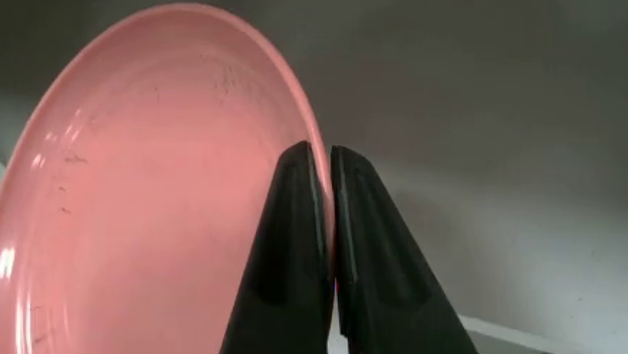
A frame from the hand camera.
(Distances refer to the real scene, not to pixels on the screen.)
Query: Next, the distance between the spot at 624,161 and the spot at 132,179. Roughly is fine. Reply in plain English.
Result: I get 28cm.
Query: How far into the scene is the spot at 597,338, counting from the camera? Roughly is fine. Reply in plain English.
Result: Roughly 23cm.
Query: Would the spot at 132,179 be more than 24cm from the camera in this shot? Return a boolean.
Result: false
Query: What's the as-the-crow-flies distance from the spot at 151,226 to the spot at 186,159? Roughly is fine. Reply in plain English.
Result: Roughly 3cm in a straight line.
